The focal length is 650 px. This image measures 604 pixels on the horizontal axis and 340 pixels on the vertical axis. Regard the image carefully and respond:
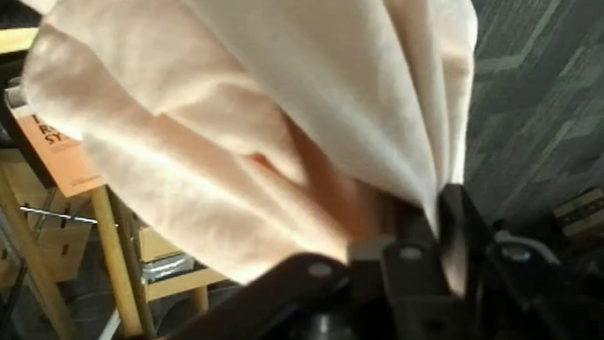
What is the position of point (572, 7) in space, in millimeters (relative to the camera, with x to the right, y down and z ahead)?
(873, -525, 2044)

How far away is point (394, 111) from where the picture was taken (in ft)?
0.51

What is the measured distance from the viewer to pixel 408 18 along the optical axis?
169 millimetres

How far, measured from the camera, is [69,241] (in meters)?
2.31

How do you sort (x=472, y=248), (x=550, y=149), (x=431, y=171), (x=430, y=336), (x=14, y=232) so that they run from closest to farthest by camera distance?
(x=430, y=336)
(x=472, y=248)
(x=431, y=171)
(x=14, y=232)
(x=550, y=149)

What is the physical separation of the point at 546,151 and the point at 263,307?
3.06m

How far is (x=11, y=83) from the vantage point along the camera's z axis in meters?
0.99

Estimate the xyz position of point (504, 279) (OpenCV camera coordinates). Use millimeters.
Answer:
(38, 20, 120)

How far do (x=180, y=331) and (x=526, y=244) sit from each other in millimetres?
70

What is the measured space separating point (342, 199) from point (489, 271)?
0.156 ft

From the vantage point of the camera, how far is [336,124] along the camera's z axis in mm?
154

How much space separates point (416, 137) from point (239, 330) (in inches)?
2.93

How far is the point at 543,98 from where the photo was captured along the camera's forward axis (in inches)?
98.74

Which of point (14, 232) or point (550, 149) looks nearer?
point (14, 232)

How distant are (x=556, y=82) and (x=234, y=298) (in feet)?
8.33

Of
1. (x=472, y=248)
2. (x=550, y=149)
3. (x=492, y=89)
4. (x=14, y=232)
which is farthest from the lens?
(x=550, y=149)

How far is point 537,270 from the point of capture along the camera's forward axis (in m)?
0.12

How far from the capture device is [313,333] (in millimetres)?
117

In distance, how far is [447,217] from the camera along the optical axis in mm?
157

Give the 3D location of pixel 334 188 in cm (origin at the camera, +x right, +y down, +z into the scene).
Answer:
(0.8, 0.5, 16.6)

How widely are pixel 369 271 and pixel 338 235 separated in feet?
0.12

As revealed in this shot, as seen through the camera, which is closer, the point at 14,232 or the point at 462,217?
the point at 462,217

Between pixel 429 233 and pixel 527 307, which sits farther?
pixel 429 233
